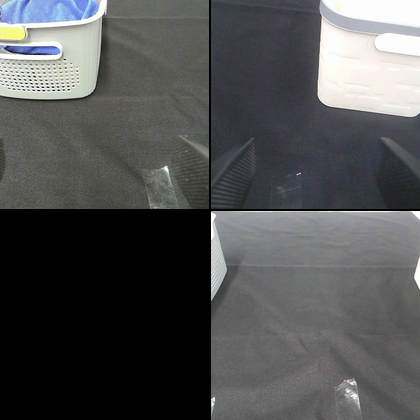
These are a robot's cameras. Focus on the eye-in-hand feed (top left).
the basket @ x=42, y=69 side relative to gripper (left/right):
Left.
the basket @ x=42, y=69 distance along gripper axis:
29.9 centimetres.
